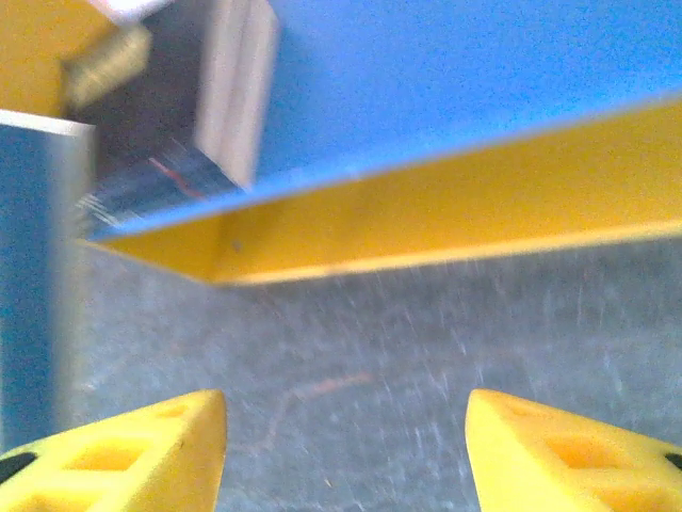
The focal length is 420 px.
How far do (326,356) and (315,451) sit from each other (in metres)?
0.071

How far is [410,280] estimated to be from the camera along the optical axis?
1.048 feet

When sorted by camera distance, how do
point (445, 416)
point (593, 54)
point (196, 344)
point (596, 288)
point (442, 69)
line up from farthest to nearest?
point (196, 344) > point (445, 416) > point (596, 288) > point (442, 69) > point (593, 54)

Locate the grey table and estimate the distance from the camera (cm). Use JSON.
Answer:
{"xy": [374, 353], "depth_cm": 31.6}

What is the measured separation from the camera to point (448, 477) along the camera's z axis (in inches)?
10.25

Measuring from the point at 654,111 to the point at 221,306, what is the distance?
15.24 inches

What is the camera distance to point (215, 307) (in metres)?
0.427

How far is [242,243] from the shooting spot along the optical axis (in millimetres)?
421

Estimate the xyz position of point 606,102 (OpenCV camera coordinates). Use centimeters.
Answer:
(9.2, -5.3, 14.6)

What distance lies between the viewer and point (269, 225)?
40.8 centimetres

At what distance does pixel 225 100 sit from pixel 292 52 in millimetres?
57

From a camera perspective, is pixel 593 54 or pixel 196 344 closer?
pixel 593 54

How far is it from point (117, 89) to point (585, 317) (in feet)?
1.087

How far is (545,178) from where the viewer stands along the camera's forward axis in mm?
281

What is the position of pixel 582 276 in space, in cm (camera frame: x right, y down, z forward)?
(14.8, 1.5, 25.8)

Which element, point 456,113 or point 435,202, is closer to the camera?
point 456,113

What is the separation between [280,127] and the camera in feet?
0.755

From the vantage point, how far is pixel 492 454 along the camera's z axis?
7.8cm
